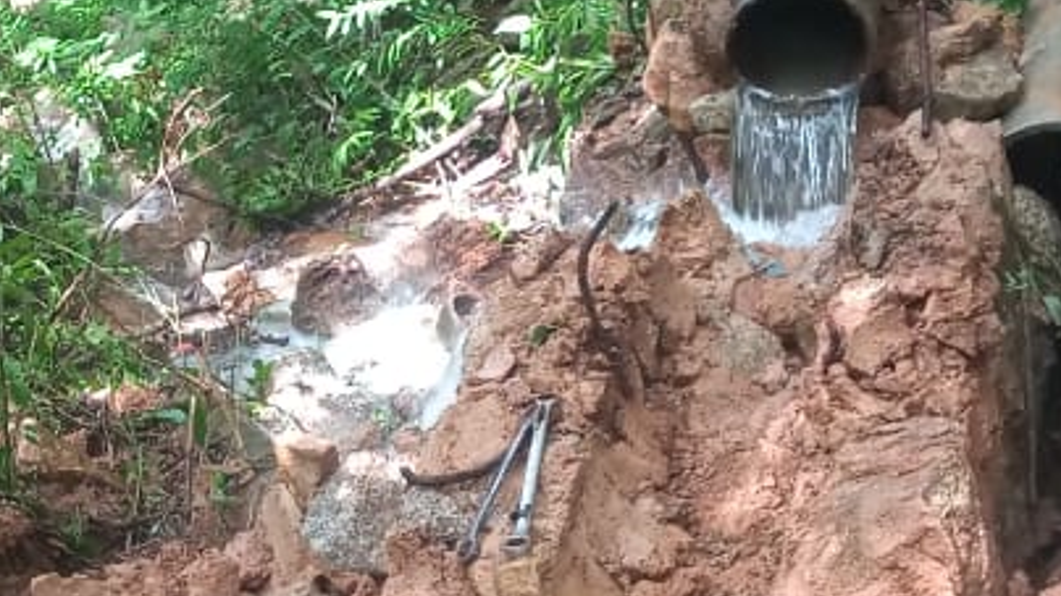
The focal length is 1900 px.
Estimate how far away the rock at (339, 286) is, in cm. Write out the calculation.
Endpoints: (293, 292), (378, 292)
Physical span: about 23.5 cm
Span in pixels = 378 - 293 = 85 px
Distance = focal length * physical span / span in pixels = 1900 * 23.5 / 85 = 525.3 cm
